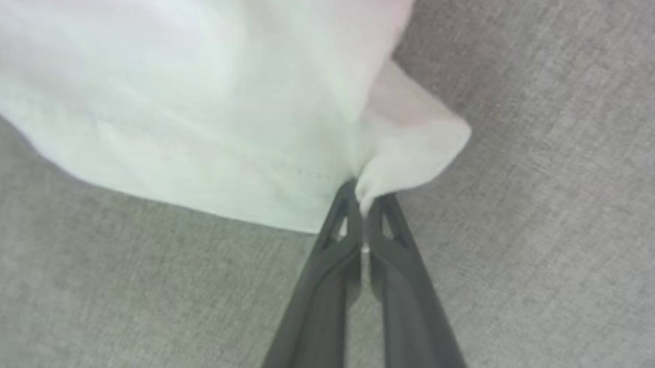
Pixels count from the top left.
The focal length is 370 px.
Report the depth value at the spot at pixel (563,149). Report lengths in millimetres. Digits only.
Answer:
91
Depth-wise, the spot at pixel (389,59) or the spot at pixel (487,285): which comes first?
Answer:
spot at pixel (389,59)
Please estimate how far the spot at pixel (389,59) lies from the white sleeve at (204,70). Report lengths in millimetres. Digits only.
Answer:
45
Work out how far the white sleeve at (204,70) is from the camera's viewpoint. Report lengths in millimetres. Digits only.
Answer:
93
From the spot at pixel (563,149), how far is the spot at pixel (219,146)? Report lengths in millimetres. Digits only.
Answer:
93
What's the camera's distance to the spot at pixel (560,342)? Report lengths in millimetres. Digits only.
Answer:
116
